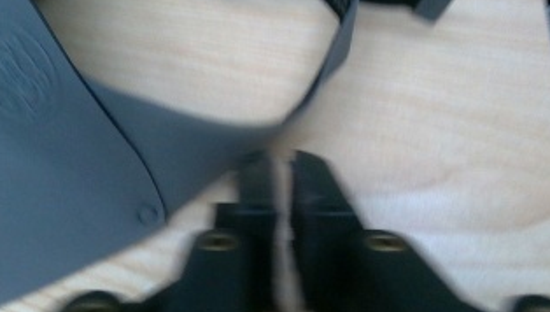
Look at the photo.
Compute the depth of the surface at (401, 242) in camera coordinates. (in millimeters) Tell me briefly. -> That's 74 millimetres.
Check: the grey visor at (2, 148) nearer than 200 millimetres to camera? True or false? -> true
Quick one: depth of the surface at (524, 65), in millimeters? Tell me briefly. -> It's roughly 175 millimetres from the lens.
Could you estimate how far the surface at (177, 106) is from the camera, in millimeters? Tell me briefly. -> About 151 millimetres from the camera.
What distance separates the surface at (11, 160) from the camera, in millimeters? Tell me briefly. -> That's 103 millimetres.
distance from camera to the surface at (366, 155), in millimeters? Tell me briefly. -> 146 millimetres or so.
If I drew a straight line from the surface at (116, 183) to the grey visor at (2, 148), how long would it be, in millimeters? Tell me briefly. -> Estimated: 33 millimetres.
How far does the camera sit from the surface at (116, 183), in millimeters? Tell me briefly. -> About 112 millimetres.
